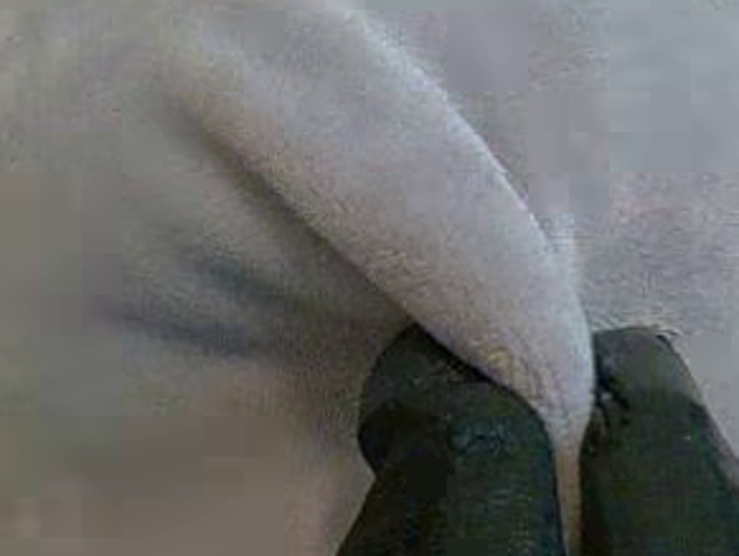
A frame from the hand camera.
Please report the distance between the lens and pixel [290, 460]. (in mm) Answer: roughly 103mm
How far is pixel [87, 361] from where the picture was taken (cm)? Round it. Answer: roughly 12cm
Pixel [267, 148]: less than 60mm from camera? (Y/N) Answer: N
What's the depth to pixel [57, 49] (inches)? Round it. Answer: roughly 5in
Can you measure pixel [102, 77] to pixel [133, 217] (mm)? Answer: roughly 19mm
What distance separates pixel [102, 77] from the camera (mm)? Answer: roughly 121mm
